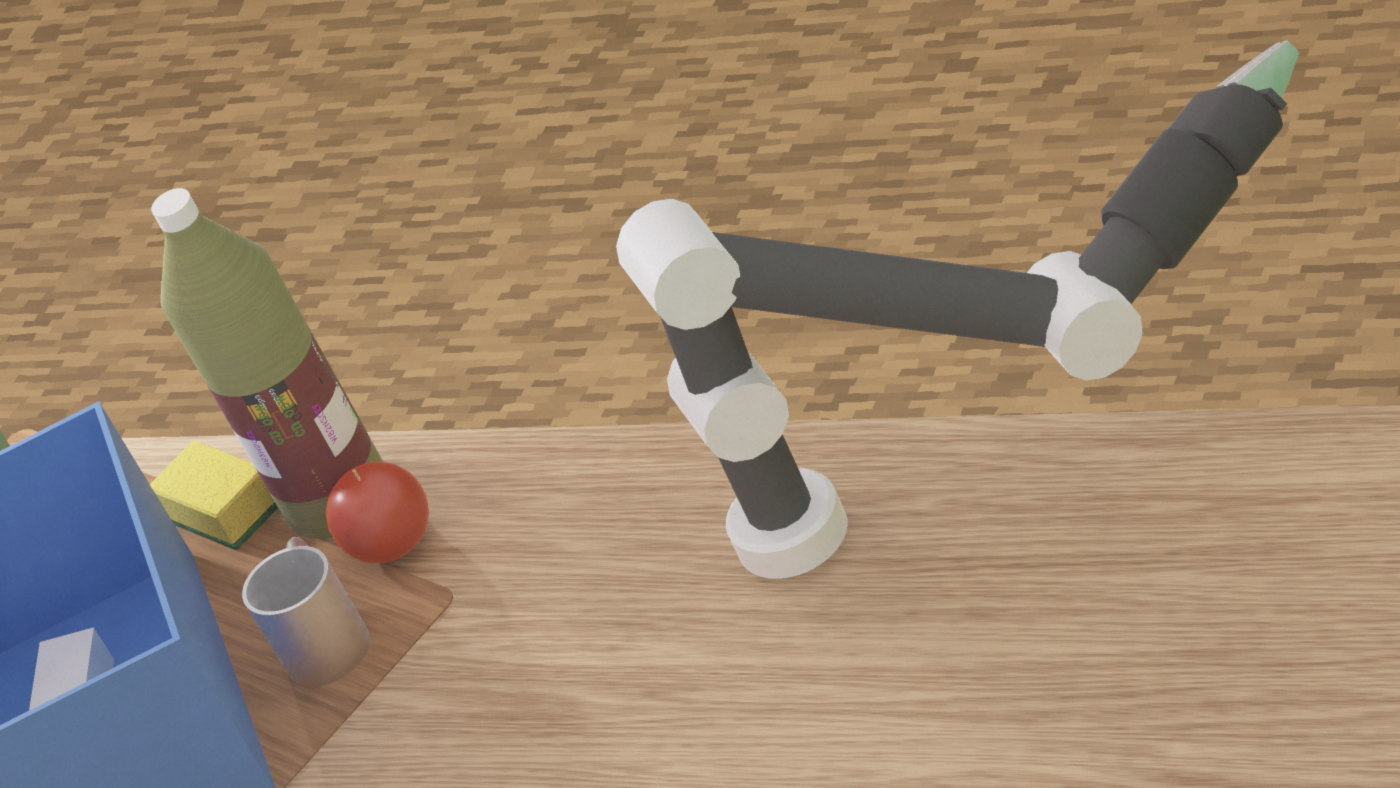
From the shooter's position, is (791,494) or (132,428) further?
(132,428)

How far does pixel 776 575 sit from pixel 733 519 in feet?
0.172

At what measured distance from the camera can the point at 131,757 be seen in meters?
2.749

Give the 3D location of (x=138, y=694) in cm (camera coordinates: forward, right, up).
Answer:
(272.0, -39.1, -20.9)

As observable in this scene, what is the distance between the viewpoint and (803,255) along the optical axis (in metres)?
2.649

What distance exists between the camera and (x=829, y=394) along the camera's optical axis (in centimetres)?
415.9

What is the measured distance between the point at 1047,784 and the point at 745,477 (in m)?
0.333

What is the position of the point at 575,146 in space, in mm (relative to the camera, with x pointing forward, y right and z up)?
(4643, -148, 294)

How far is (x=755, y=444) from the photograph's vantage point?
8.917ft

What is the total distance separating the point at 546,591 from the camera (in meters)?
2.874

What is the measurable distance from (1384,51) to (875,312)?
1745 millimetres

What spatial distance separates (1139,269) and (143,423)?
2.083 m

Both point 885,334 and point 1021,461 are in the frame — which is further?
point 885,334

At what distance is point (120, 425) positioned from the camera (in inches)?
179.21

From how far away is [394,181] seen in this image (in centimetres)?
471.9

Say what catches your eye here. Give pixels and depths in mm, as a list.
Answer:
- sponge (214, 495): 3024 mm
- bottle (259, 362): 2888 mm

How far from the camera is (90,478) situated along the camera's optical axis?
2969mm

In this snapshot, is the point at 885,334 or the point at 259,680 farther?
the point at 885,334
